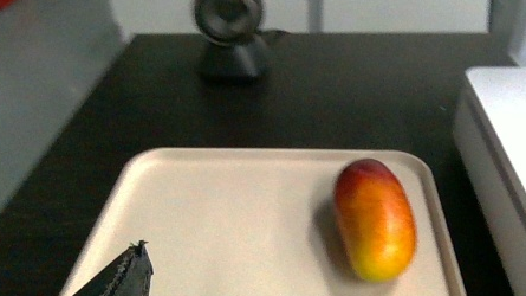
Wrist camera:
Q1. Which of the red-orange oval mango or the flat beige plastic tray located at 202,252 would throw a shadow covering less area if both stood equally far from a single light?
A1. the red-orange oval mango

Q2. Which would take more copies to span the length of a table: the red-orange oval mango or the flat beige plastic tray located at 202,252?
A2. the red-orange oval mango

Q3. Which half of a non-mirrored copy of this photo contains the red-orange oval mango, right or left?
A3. right

